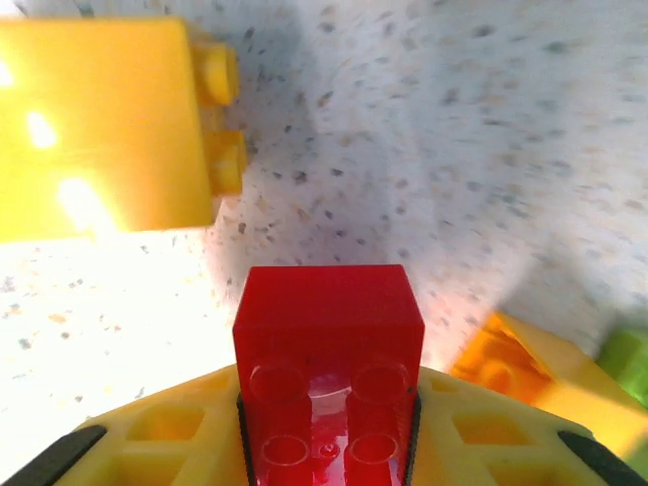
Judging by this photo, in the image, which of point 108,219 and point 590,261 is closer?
point 108,219

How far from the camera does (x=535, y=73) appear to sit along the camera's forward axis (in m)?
0.094

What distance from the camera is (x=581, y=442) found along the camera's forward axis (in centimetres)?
5.8

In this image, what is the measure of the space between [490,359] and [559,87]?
0.077m

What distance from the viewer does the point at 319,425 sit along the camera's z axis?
0.075 meters

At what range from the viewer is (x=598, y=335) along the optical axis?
133 mm

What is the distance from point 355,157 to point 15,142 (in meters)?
0.067

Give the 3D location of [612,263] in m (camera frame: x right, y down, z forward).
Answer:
(0.090, 0.007, 0.121)

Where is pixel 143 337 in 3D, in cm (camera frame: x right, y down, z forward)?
(-5.1, 2.7, 11.0)

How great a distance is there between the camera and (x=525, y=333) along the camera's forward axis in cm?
11.7

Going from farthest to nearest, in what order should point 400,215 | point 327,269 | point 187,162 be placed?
point 400,215
point 327,269
point 187,162

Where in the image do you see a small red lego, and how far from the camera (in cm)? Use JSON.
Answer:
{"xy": [326, 349], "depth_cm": 6.8}

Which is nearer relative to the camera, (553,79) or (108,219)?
(108,219)

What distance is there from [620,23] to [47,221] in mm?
128

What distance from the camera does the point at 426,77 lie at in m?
0.092

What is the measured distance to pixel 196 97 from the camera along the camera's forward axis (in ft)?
0.191

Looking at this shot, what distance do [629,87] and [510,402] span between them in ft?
0.282

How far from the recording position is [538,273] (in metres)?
0.119
